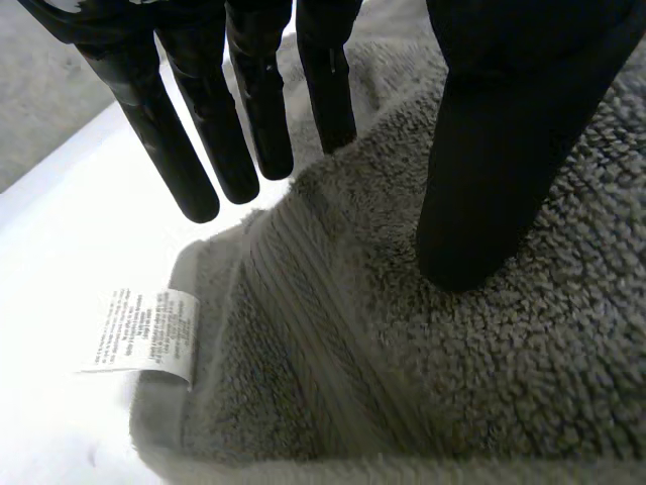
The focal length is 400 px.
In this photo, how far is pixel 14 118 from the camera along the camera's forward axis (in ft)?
1.814

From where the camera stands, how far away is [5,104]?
1.782ft

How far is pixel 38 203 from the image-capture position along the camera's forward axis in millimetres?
441

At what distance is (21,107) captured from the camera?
21.98 inches

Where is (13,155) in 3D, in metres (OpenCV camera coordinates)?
(-0.439, -0.129, 0.556)

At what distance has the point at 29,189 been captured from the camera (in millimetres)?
497

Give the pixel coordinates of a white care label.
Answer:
[141, 333]

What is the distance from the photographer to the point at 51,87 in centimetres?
58.5

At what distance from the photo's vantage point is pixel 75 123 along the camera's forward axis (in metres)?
0.613

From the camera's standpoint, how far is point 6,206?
19.31 inches
